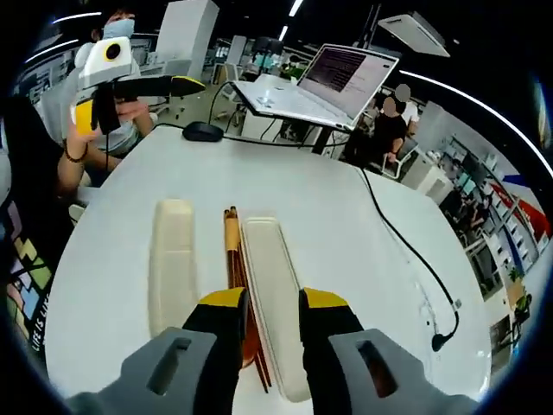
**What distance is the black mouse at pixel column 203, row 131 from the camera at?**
Approximately 366 millimeters.

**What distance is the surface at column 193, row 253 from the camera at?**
Approximately 192 millimeters.

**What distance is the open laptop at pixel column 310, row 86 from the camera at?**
Approximately 504 millimeters.

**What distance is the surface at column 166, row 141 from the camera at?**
Approximately 344 millimeters.

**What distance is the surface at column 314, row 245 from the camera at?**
Approximately 256 millimeters.

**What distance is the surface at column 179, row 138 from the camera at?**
Approximately 364 millimeters.

